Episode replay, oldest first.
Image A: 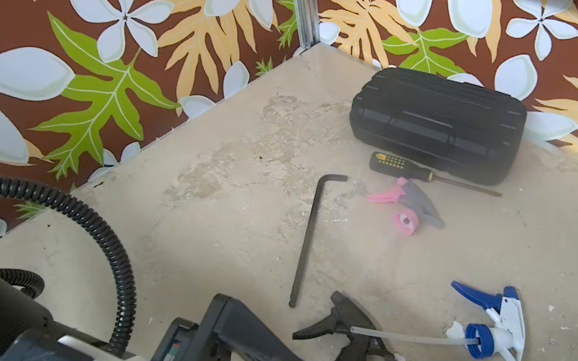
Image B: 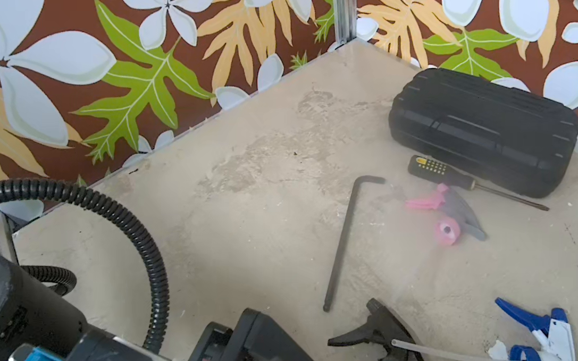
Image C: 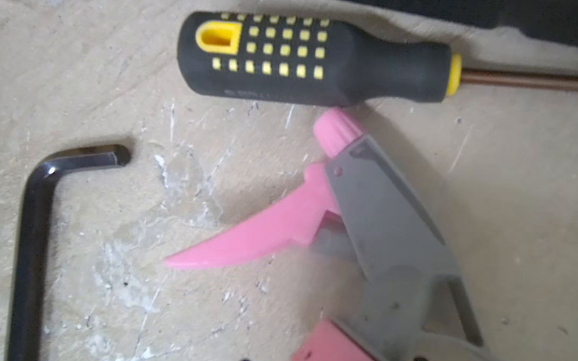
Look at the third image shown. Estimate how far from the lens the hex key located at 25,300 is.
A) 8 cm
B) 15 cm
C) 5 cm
B
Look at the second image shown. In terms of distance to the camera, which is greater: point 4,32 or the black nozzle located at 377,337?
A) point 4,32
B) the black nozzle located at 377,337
A
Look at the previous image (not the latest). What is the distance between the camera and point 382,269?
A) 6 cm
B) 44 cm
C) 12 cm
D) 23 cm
B
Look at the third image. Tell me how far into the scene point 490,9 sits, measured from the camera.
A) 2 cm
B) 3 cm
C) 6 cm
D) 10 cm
D
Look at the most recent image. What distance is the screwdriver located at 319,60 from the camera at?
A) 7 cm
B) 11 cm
B
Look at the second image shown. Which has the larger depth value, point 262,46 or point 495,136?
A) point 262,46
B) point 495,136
A
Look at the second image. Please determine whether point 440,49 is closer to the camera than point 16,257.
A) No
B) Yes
A
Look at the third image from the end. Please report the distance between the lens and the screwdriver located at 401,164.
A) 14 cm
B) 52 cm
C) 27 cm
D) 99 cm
B
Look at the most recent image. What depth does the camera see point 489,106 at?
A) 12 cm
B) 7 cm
A
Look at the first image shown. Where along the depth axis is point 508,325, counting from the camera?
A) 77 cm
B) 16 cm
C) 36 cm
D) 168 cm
C
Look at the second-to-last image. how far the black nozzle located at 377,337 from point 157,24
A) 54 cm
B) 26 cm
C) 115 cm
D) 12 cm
A
